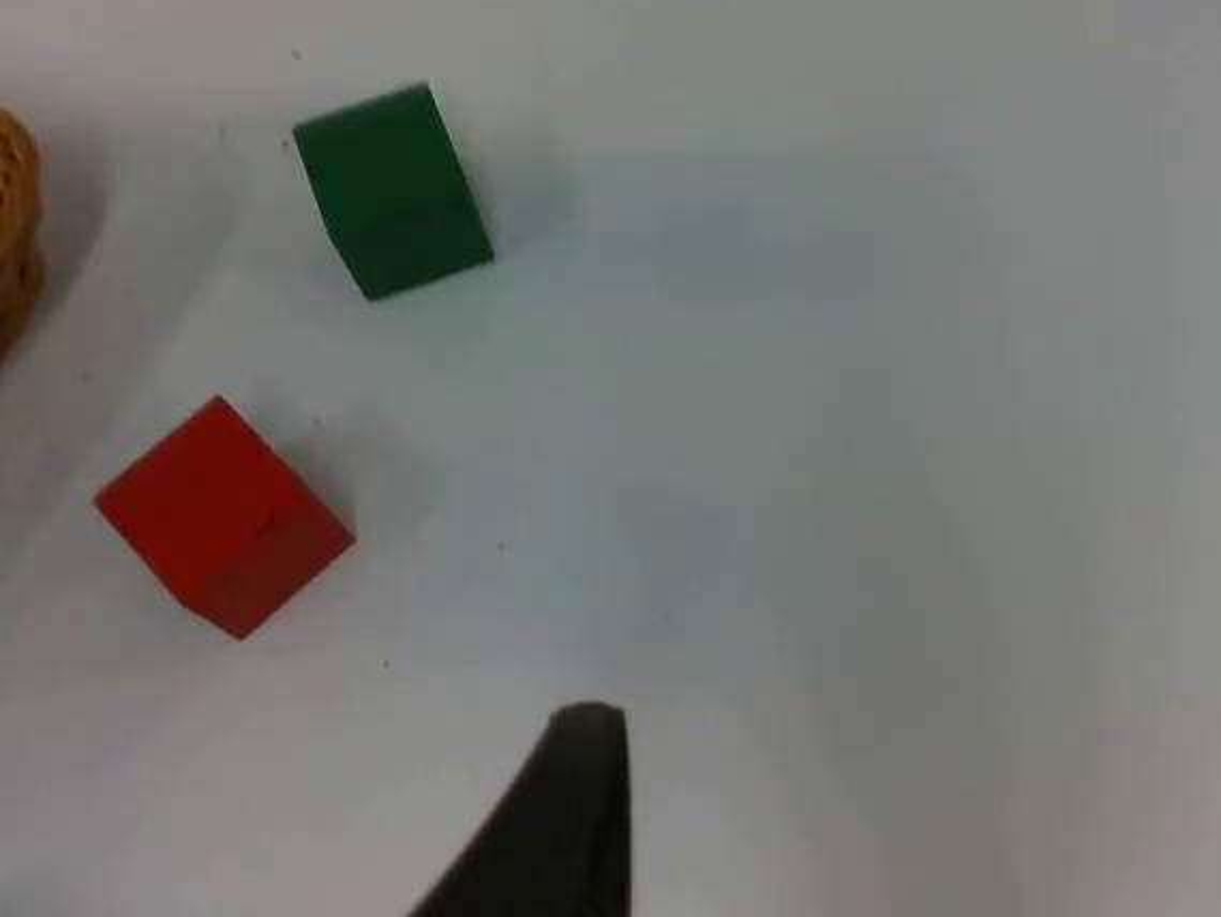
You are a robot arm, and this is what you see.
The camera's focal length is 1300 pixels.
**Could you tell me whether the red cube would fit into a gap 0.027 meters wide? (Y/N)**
N

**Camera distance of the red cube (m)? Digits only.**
0.398

